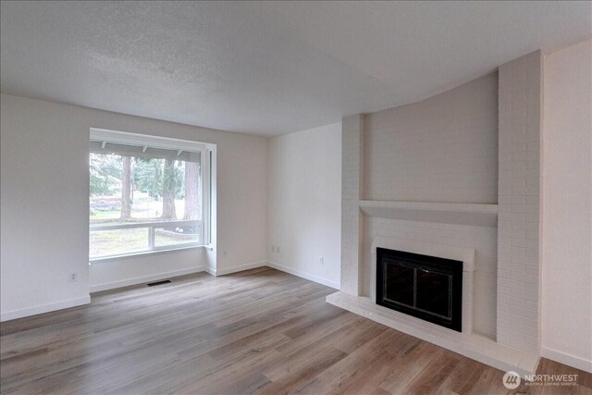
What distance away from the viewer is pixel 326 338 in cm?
279

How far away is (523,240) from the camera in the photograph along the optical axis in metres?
2.35

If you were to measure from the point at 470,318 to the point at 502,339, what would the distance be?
29cm

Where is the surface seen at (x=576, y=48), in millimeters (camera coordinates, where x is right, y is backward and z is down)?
(2214, -2242, -1175)

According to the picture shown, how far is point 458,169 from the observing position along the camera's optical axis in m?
2.89

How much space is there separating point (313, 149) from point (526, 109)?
9.10 ft

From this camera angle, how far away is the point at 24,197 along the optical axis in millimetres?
3178

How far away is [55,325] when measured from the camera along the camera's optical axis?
9.87 feet

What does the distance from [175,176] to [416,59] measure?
3940 millimetres

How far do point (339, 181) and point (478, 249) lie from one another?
1.98 metres

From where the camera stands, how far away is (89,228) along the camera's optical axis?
3.68m

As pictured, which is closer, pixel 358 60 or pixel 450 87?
pixel 358 60

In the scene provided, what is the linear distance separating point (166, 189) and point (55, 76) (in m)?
2.30

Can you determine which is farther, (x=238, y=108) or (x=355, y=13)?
(x=238, y=108)

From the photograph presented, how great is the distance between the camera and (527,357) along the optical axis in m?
2.29

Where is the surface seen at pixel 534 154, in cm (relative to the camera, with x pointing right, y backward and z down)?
(191, -228, -35)

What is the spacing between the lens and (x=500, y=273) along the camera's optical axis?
97.8 inches

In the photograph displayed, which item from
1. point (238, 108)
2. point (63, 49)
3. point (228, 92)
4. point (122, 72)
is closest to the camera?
point (63, 49)

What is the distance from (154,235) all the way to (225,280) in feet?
4.41

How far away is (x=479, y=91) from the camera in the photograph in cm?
272

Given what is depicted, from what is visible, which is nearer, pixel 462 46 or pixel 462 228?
pixel 462 46

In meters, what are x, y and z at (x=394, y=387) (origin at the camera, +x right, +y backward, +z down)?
(0.73, -2.10, 1.40)

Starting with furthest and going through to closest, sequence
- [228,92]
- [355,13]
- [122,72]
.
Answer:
[228,92] > [122,72] > [355,13]
